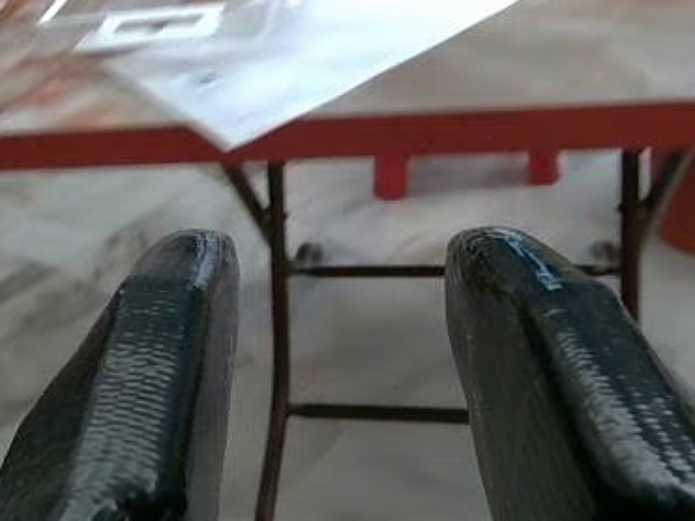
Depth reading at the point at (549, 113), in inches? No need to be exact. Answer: The camera is 9 inches from the point at (549, 113).
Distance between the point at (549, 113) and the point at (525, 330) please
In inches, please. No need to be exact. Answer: Looks like 7 inches.
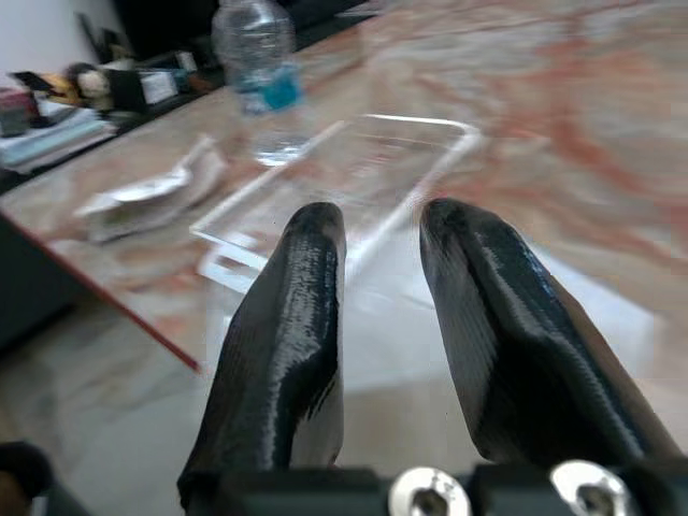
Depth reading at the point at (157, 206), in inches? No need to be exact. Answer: The camera is 12 inches from the point at (157, 206).
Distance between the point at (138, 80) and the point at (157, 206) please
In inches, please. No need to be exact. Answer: Looks like 35 inches.
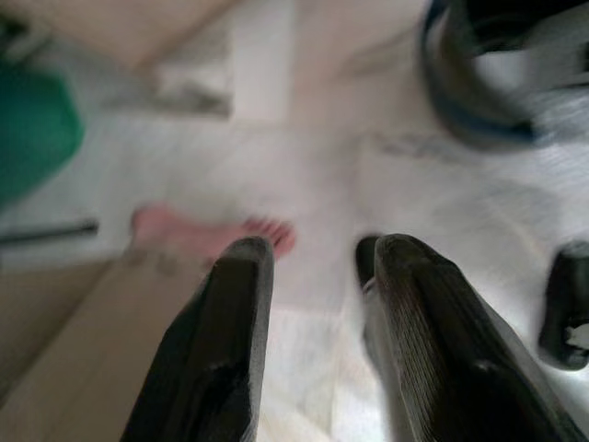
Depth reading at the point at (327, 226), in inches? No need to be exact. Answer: The camera is 26 inches from the point at (327, 226).
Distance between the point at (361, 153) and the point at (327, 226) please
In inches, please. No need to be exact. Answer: Looks like 6 inches.
